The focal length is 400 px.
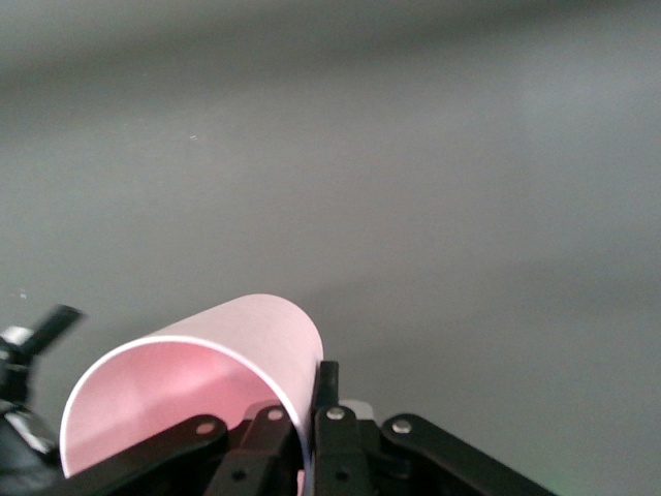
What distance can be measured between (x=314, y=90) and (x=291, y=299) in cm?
29.4

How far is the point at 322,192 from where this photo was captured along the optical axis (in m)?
0.557

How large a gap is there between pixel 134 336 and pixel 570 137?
27.13 inches

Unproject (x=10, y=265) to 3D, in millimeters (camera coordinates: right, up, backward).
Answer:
(-511, -24, -627)

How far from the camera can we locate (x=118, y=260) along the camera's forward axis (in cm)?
60.7

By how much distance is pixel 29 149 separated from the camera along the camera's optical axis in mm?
590

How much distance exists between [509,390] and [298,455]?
21.69 inches

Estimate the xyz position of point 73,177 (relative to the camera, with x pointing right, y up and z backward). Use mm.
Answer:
(-387, 108, -590)

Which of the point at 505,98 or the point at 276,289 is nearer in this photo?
the point at 505,98

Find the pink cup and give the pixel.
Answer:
[213, 355]

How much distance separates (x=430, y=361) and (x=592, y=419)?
0.816ft

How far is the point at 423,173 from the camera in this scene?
538mm

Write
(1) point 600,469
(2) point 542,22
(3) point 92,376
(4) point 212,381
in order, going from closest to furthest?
(3) point 92,376, (4) point 212,381, (2) point 542,22, (1) point 600,469

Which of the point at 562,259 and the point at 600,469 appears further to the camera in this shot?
the point at 600,469

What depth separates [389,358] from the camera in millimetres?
590

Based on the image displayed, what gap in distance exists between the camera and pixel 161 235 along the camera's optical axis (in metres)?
0.592

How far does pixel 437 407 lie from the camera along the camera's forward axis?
59.6 centimetres

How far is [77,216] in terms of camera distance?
0.601 m
